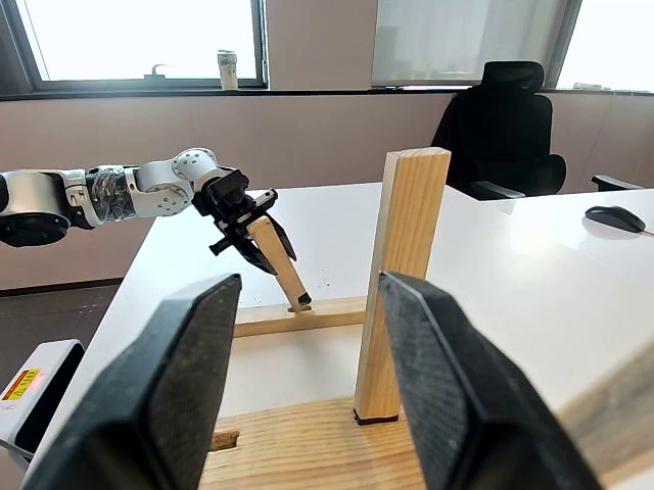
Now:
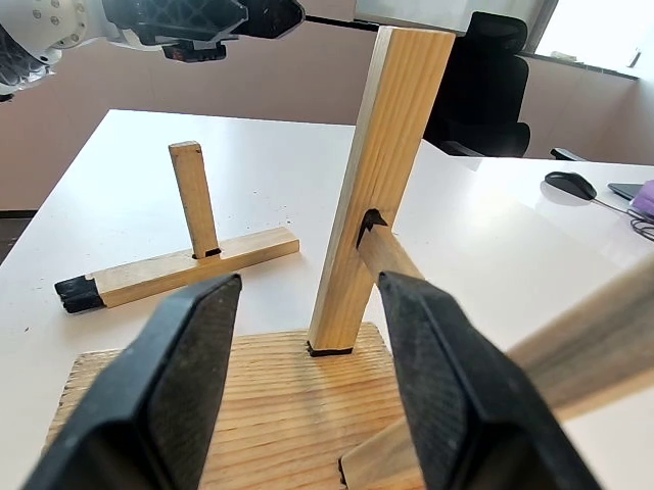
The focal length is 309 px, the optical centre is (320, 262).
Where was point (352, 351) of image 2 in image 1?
[397, 419]
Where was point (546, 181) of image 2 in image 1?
[587, 217]
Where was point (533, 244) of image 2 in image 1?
[580, 288]
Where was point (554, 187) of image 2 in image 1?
[597, 222]
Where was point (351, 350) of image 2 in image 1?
[396, 418]
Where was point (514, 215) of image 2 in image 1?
[555, 258]
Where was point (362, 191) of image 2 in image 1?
hidden
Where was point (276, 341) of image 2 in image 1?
[325, 410]
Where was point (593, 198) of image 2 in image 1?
[642, 230]
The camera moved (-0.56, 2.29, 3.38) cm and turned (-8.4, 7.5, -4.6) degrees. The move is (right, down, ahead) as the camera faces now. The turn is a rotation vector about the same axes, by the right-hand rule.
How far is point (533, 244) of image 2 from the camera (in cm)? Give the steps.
Match in image 1: (580, 288)
Lens distortion: small
With the camera's turn undone = (580, 288) rotated by (8.4, -7.5, 4.6) degrees = (515, 260)
Parallax in x = 515 - 533 = -18 px
Pixels from centre = 515 - 320 = 195 px
Depth = (focal length * move right - pixels from centre * move ahead) / parallax = (309 * (-0.56) - 195 * 3.38) / (-18) = (-173.04 - 659.1) / (-18) = -832.14 / (-18) = 46.2 cm
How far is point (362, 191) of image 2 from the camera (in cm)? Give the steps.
Match in image 1: hidden, so can't triangulate
Estimated depth ≈ 18.2 cm
